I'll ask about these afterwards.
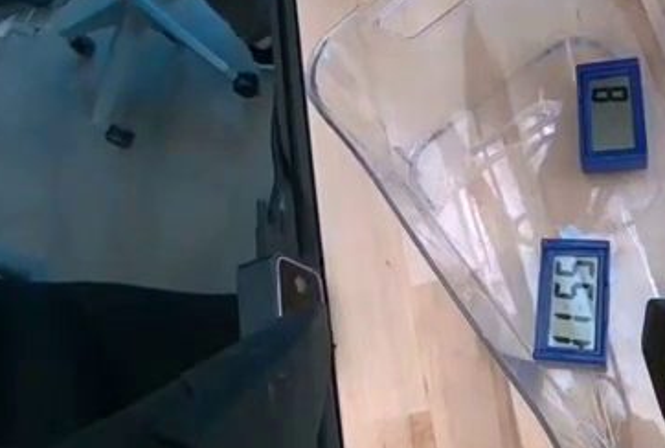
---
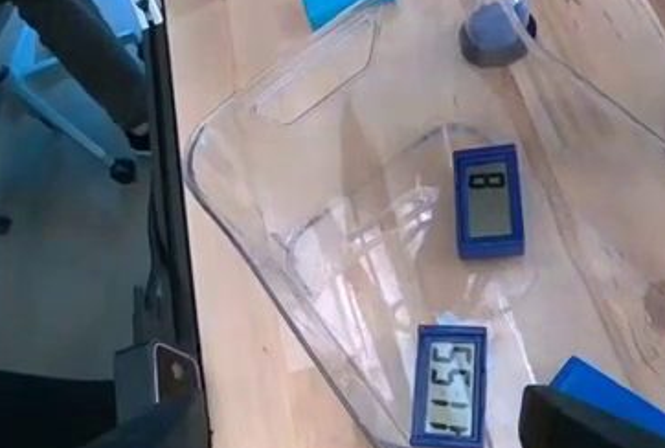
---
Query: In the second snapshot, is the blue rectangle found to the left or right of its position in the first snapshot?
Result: Left.
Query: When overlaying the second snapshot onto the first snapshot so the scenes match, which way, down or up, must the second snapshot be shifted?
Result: Up.
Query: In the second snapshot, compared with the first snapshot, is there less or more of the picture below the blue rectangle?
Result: Less.
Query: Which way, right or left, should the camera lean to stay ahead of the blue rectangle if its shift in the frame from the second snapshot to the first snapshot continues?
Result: Right.
